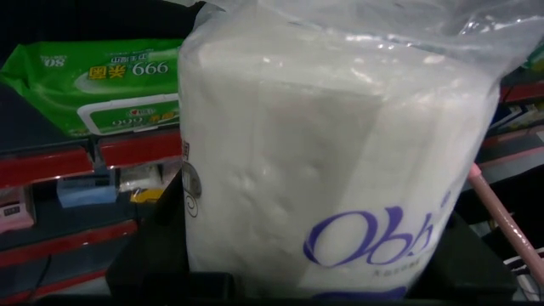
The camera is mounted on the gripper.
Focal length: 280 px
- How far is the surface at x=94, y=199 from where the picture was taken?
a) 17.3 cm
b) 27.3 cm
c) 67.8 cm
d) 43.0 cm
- c
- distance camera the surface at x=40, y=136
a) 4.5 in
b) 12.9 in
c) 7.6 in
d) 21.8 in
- b
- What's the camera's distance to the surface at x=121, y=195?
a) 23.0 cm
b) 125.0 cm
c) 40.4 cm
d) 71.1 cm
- d
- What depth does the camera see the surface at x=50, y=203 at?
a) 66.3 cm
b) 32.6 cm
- a
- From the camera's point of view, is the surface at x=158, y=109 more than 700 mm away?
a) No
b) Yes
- a
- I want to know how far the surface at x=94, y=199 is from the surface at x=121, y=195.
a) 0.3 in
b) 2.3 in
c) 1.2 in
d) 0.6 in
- b
